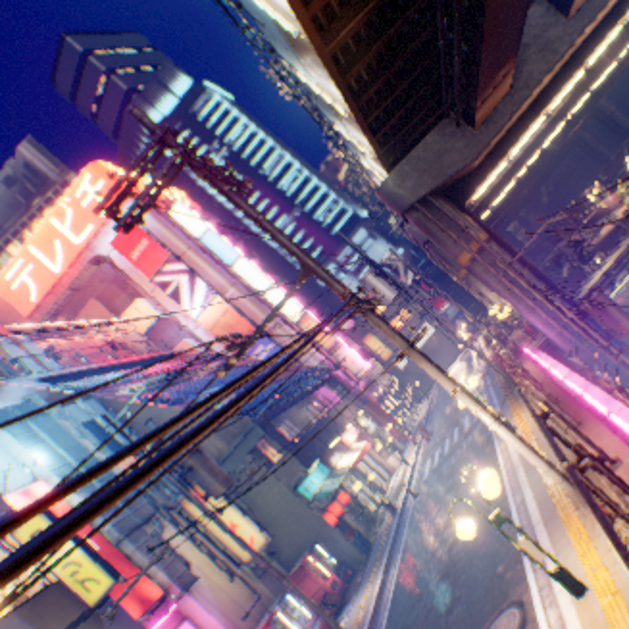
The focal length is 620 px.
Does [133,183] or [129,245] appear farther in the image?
[129,245]

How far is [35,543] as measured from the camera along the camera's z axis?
1250 mm

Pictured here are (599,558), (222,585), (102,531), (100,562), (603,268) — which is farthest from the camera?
(603,268)

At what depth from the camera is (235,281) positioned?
4999 centimetres

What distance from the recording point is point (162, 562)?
1989 centimetres

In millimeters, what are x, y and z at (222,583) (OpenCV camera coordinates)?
(-2880, 9009, 21575)

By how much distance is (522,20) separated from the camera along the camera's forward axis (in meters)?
16.6

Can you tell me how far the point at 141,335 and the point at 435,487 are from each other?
28120 mm

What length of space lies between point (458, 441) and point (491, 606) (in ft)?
54.6

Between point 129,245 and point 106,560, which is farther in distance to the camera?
point 129,245

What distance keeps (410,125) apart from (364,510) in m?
18.4

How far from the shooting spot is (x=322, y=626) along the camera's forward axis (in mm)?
21295

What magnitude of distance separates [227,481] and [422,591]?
6591 millimetres

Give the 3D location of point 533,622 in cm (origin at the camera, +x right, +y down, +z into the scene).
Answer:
(352, 491, 941)

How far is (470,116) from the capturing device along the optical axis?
21636mm

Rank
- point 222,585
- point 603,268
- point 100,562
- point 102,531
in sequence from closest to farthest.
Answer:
point 100,562 → point 102,531 → point 222,585 → point 603,268

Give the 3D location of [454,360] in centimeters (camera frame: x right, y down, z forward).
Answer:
(1626, 526, 6835)

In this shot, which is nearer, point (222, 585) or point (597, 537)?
point (597, 537)

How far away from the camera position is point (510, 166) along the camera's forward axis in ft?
121

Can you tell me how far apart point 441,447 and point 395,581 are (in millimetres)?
12399

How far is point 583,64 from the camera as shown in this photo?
23.1m

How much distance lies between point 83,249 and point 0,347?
20551mm

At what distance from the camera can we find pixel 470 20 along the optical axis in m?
14.4
